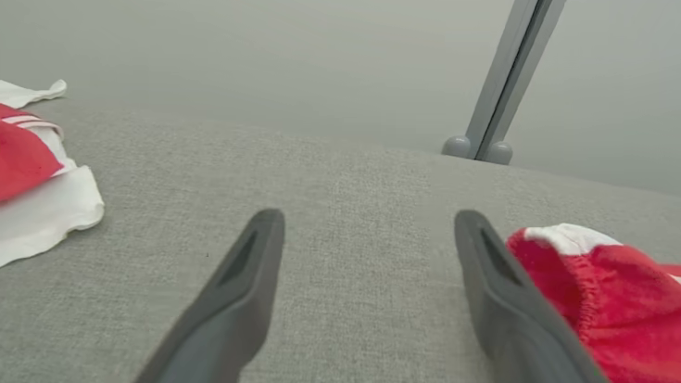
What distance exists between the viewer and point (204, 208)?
0.278 meters

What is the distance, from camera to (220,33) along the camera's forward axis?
0.614 meters

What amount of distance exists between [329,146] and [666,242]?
0.277 meters

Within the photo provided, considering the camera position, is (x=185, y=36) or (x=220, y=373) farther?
(x=185, y=36)

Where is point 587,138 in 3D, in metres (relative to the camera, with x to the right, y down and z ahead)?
(0.387, -0.083, 0.669)

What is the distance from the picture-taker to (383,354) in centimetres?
21.0

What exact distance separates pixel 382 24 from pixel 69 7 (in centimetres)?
41.0

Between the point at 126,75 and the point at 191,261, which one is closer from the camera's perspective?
the point at 191,261

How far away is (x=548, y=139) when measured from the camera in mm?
677

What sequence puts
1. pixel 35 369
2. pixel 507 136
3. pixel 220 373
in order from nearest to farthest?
1. pixel 220 373
2. pixel 35 369
3. pixel 507 136

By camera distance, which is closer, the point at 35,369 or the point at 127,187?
the point at 35,369

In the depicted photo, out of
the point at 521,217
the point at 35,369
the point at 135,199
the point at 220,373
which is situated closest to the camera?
the point at 220,373

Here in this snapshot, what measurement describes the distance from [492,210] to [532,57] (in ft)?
1.242

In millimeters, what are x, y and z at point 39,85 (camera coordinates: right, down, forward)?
(-435, -153, 681)

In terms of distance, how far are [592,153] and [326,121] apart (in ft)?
1.397

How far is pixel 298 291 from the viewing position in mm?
234

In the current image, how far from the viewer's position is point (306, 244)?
0.262m

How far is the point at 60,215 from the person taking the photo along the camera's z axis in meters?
0.248

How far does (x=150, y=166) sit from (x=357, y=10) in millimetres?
376

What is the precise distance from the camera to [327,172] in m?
0.337

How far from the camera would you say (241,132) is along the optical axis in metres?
0.374

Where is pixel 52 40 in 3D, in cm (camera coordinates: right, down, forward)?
(-39.2, -20.6, 63.9)

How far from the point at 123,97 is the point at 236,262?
67.9 centimetres
